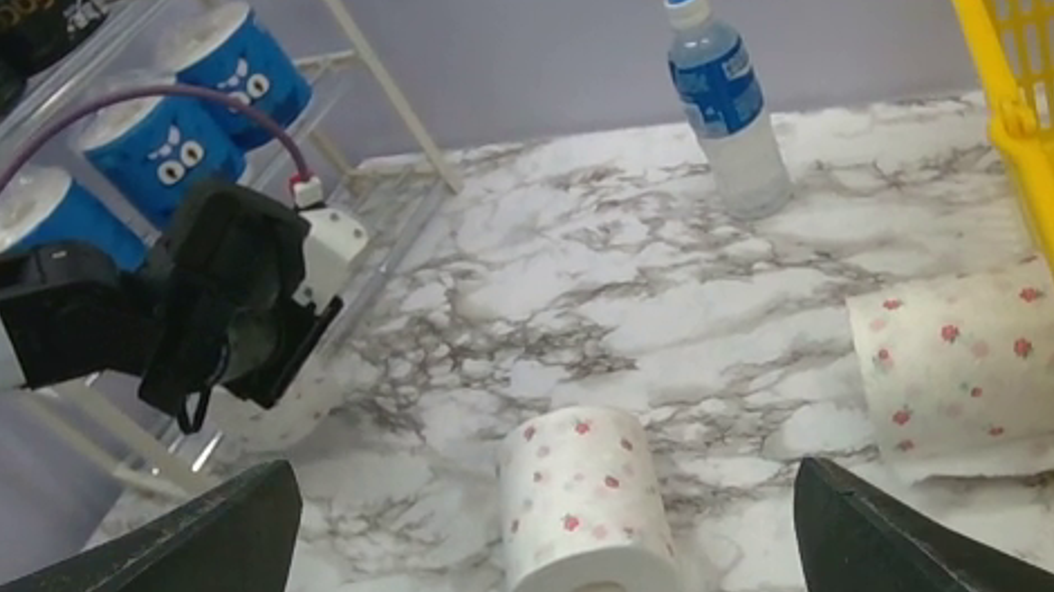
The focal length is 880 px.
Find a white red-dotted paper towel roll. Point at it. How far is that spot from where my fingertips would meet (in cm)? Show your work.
Where the fingertips would meet: pixel (539, 482), depth ≈ 14.9 cm
White red-dotted paper towel roll: pixel (593, 572), depth ≈ 52.9 cm
Forward = object depth − fingertip depth = 52.9 − 14.9 = 38.0 cm
Right of the fingertips ≈ 1.7 cm
Down from the fingertips ≈ 10.4 cm
Total distance = √(forward² + right² + down²) = √(38.0² + 1.7² + 10.4²) = 39.4 cm
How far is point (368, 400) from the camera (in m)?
0.85
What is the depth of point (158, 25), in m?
0.83
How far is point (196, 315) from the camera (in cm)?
51.9
